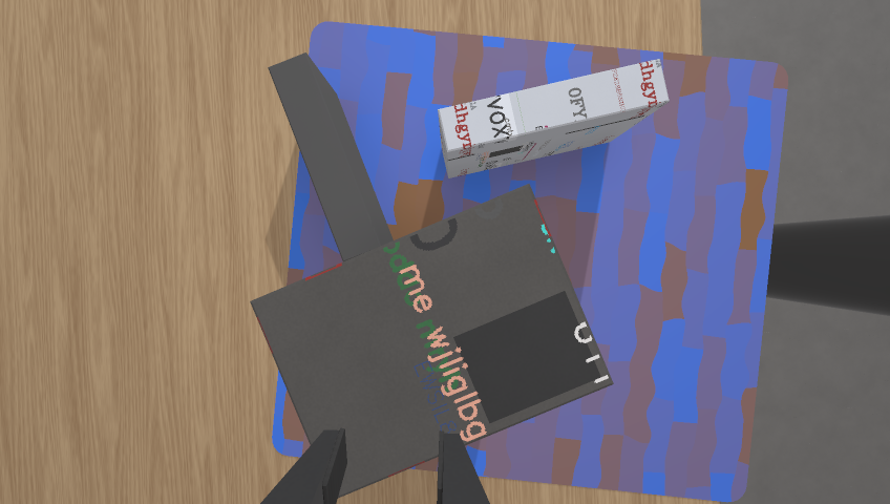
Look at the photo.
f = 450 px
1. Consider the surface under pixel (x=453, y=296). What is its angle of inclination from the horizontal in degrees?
0
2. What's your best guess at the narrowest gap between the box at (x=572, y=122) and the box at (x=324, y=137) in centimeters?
5
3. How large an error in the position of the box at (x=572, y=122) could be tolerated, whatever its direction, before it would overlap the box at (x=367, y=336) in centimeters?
4
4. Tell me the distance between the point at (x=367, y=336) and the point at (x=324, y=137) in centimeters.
17
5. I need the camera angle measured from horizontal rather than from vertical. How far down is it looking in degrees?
89
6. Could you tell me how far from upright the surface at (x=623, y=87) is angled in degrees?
90
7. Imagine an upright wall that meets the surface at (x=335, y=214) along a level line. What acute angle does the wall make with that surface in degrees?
90
